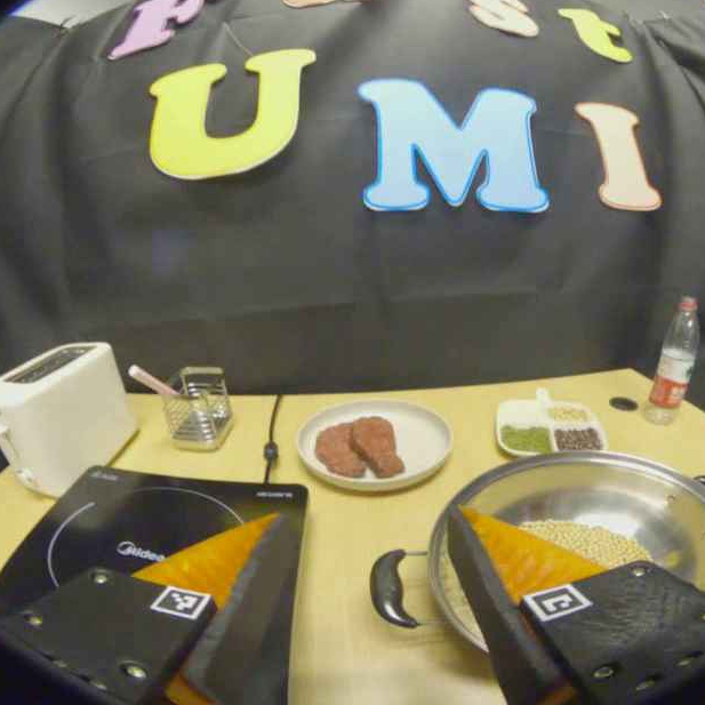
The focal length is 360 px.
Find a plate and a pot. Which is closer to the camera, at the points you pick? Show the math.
Plate: at (424, 431), depth ≈ 53.3 cm
Pot: at (617, 491), depth ≈ 29.0 cm
Comparison: 29.0 < 53.3
Closer to the camera: pot
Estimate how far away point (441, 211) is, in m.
0.627
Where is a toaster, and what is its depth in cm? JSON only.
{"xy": [83, 414], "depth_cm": 38.1}
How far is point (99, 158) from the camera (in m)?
0.521
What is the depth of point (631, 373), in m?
0.697
